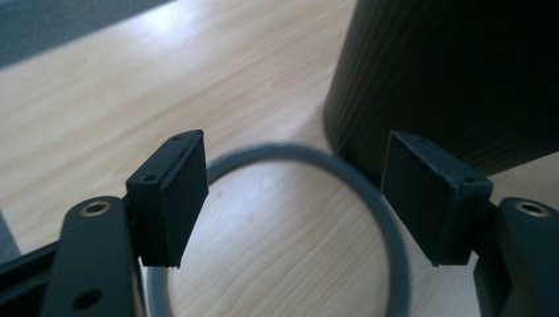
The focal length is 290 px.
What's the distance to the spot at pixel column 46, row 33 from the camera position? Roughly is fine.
about 46 in
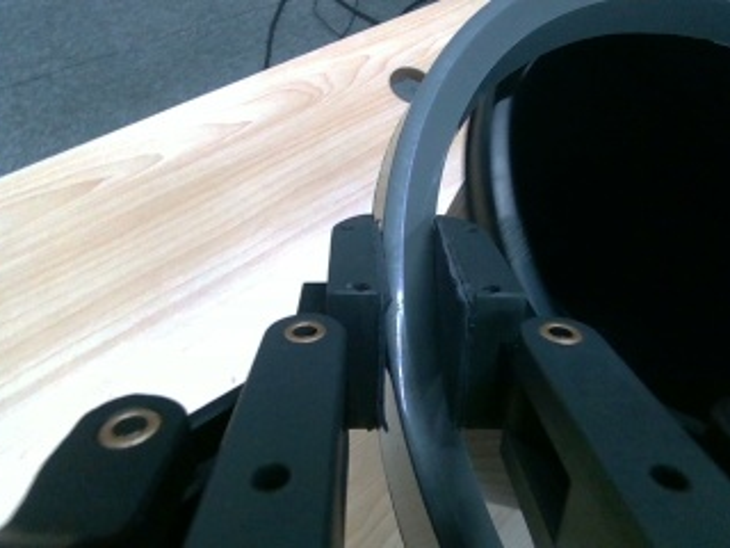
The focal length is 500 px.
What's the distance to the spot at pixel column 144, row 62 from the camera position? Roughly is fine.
about 48 in
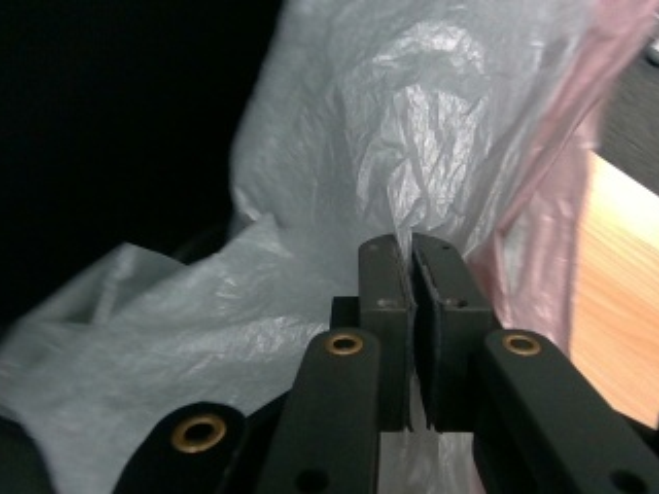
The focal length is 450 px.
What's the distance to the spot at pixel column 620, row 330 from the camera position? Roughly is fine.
about 15 in
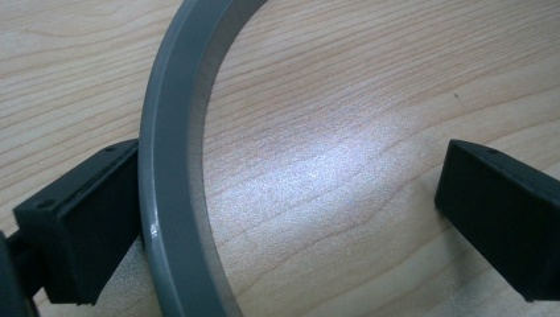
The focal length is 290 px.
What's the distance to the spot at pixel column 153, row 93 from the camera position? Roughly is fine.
about 3 in
